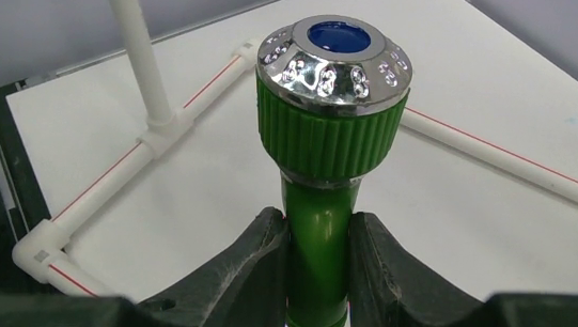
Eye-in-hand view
**how far point x=562, y=104 from point x=37, y=20
Measure in centimeters. Roughly is fine.**
73

**Report the point-to-point distance between point x=136, y=117 and point x=341, y=44. Measure in centimeters. Roughly is fine.**
54

**Can you tell if point x=341, y=44 is more than 6 centimetres away from the camera? True or false?**
true

**i need the depth for point x=508, y=173
Measure in centimeters. Roughly is fine.**
54

**What is the distance between point x=286, y=156 and point x=289, y=263, measured point to point in centimeters? Roughly is fine.**
4

**What's the camera's distance to point x=136, y=117 in centimeters? Roughly is fine.**
60

**How far away does point x=562, y=104 sit from the point where this was shot in centimeters? Roughly is fine.**
61

